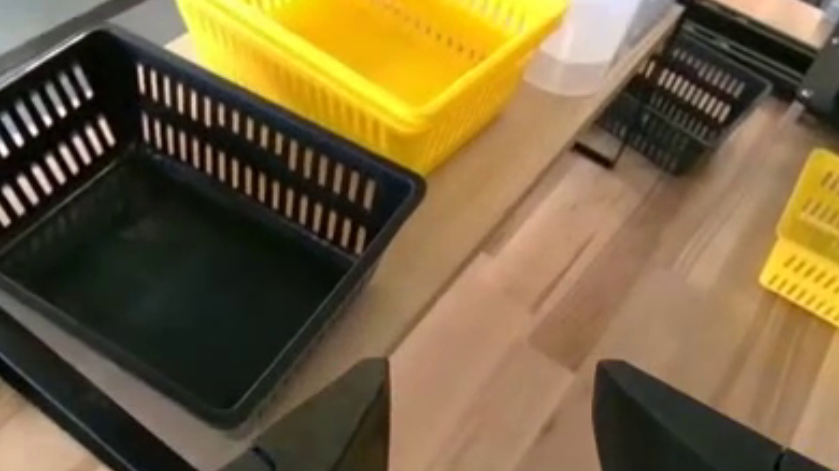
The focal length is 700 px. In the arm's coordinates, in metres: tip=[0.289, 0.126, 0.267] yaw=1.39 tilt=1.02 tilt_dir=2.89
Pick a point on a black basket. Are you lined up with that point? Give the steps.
Black basket: pixel (136, 222)
Where the gripper would land if it went straight down: below the picture
Gap right in the picture ≈ -0.125 m
Gap up in the picture ≈ 0.145 m
Picture right, in the arm's axes = (cos(yaw), sin(yaw)) = (cos(1.39), sin(1.39)) = (0.180, 0.984)
Picture up, in the arm's axes = (-sin(yaw), cos(yaw)) = (-0.984, 0.180)
Move = gap right × picture right + gap up × picture up = -0.125 × (0.180, 0.984) + 0.145 × (-0.984, 0.180) = (-0.165, -0.097) m
Target = tip + move = (0.289, 0.126) + (-0.165, -0.097) = (0.124, 0.029) m
Length of the move = √((-0.165)² + (-0.097)²) = 0.191 m
Lined up (within 0.02 m)? 0.191 ≥ 0.02, so no
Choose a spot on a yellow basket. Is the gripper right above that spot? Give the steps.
Yellow basket: pixel (362, 9)
Where the gripper would land if it went straight down: below the picture
Gap right in the picture ≈ -0.042 m
Gap up in the picture ≈ 0.312 m
Picture right, in the arm's axes = (cos(yaw), sin(yaw)) = (cos(1.39), sin(1.39)) = (0.180, 0.984)
Picture up, in the arm's axes = (-sin(yaw), cos(yaw)) = (-0.984, 0.180)
Move = gap right × picture right + gap up × picture up = -0.042 × (0.180, 0.984) + 0.312 × (-0.984, 0.180) = (-0.315, 0.015) m
Target = tip + move = (0.289, 0.126) + (-0.315, 0.015) = (-0.026, 0.141) m
Length of the move = √((-0.315)² + 0.015²) = 0.315 m
Lined up (within 0.02 m)? 0.315 ≥ 0.02, so no
